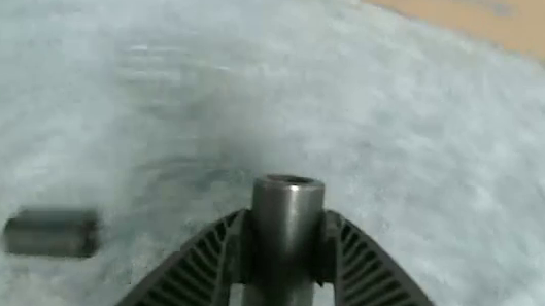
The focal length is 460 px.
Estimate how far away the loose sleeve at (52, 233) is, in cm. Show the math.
True size: about 4.0 cm
Endpoints: (2, 233), (98, 233)
Size in pixels = 98 - 2 = 96 px
Distance from the camera = focal length * true size / size in pixels = 460 * 4.0 / 96 = 19.2 cm
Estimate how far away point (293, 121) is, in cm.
21.0
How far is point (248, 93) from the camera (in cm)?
21.8
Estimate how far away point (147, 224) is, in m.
0.198
